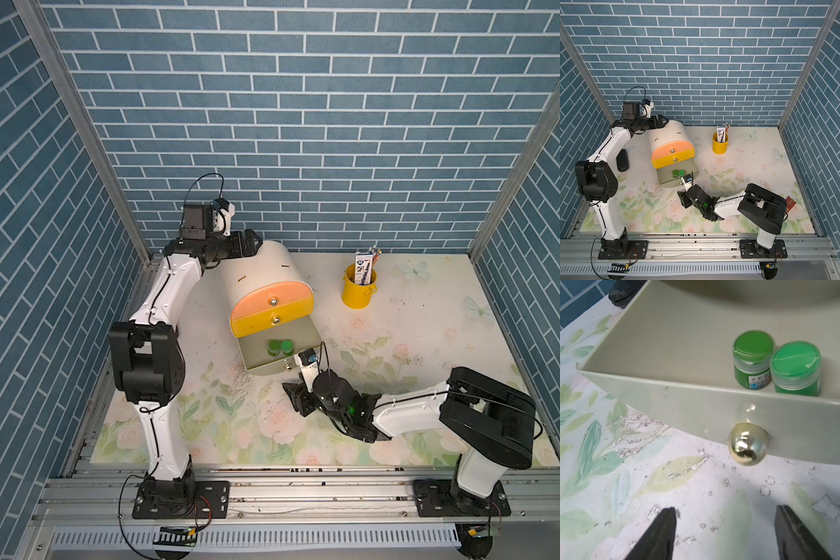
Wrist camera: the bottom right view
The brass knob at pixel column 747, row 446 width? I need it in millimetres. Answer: Maybe 22 millimetres.
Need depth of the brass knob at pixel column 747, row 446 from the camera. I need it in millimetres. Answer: 101 millimetres.
